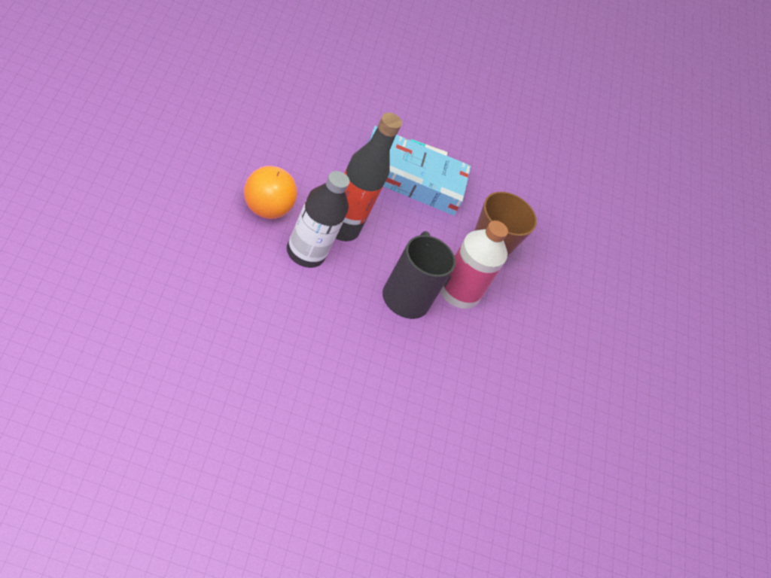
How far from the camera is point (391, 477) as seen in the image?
159.1 cm

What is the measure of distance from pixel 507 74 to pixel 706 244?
1.572 ft

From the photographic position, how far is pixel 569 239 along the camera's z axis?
2000mm

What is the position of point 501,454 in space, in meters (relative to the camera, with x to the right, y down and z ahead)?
(0.161, 0.231, 1.675)

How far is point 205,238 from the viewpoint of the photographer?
5.694ft

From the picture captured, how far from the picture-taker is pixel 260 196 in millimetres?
1747

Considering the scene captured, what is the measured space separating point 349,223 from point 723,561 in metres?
0.722

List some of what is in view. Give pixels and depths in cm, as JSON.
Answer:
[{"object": "mug", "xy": [414, 284], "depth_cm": 171.5}]

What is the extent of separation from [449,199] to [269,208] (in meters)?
0.318

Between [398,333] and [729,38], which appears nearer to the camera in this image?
[398,333]

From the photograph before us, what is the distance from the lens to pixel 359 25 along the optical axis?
2164 mm

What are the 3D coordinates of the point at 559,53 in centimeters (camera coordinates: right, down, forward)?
(33.5, -45.4, 232.0)

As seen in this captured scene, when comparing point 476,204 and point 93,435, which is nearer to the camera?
point 93,435

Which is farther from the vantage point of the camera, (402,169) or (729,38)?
(729,38)

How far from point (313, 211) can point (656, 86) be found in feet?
3.196

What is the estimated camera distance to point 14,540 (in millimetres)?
1365

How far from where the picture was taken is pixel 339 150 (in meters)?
1.945

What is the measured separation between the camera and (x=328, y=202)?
65.97 inches
